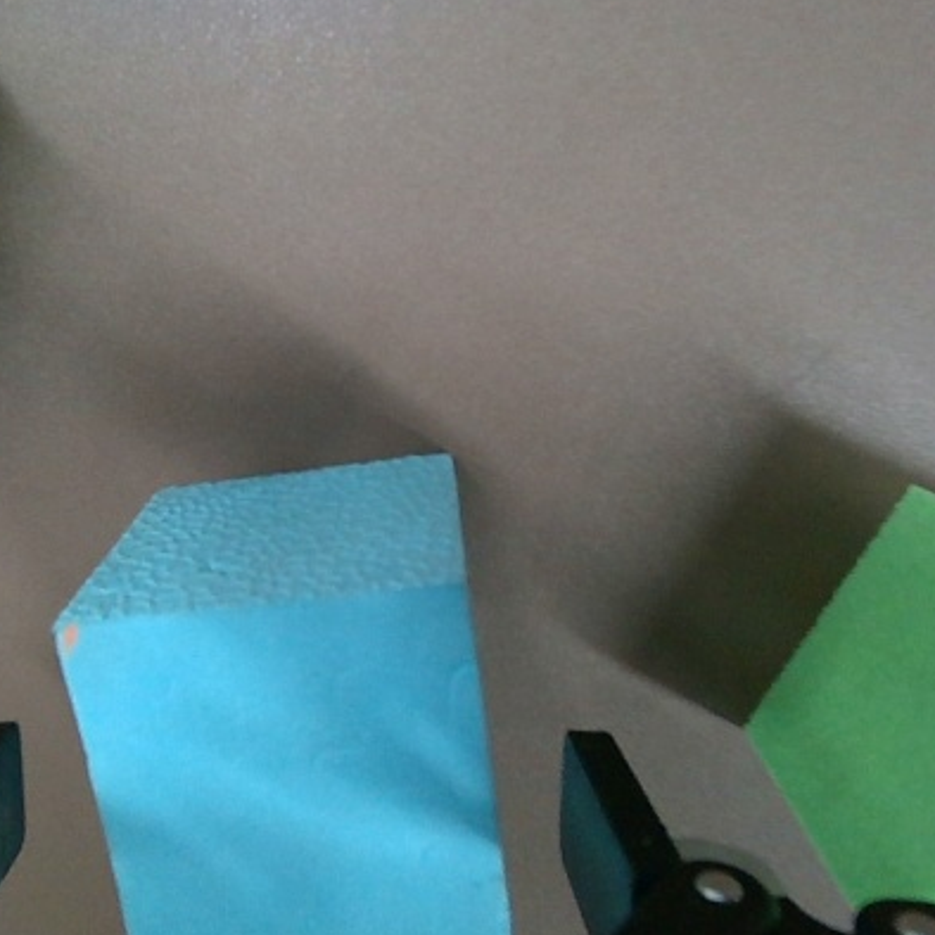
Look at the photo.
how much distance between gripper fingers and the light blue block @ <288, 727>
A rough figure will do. 4cm
